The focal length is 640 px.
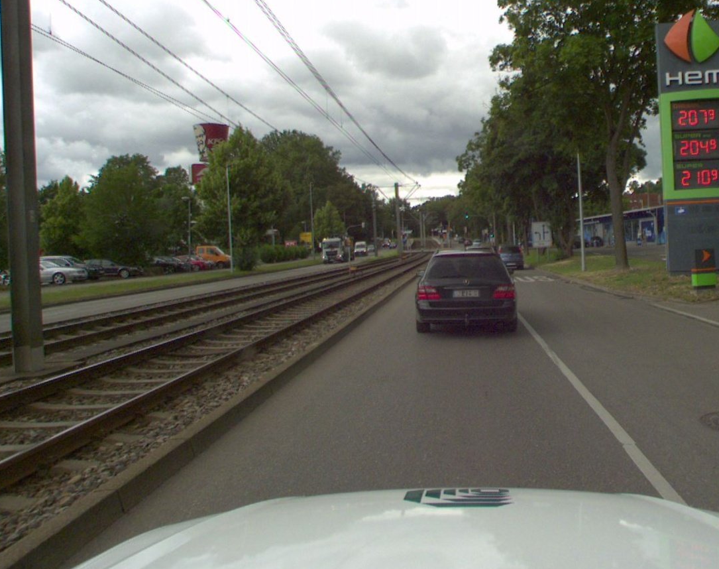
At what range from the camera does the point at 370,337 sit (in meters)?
11.2

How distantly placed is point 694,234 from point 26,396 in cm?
1676

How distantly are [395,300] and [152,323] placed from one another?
22.1 feet

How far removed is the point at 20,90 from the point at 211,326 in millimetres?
6027

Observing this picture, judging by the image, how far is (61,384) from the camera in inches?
306

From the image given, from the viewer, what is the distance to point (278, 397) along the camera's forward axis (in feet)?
22.7

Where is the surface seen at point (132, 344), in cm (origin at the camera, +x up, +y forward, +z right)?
(-93, 1115, -358)

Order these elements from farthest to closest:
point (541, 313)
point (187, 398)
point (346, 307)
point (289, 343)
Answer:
point (346, 307) > point (541, 313) > point (289, 343) > point (187, 398)

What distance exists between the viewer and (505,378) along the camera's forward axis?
7.33 metres

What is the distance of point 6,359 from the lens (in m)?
10.1

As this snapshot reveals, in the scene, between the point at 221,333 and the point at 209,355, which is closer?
the point at 209,355

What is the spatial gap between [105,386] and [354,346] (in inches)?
140

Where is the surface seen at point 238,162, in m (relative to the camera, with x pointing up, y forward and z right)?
(9.64, 52.12, -9.22)

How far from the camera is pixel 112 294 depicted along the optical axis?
3146 cm

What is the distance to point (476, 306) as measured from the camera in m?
10.2

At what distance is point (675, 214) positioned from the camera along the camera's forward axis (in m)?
17.8

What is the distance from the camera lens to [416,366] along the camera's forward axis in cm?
834

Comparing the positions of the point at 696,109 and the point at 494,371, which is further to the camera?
the point at 696,109

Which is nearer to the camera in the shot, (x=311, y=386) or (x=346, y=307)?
(x=311, y=386)

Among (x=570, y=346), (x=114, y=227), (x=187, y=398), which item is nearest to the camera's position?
(x=187, y=398)

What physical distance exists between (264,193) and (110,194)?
1123 centimetres

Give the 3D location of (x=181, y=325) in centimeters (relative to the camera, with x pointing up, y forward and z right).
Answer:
(-78, 1362, -345)

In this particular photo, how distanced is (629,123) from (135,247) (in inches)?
1425
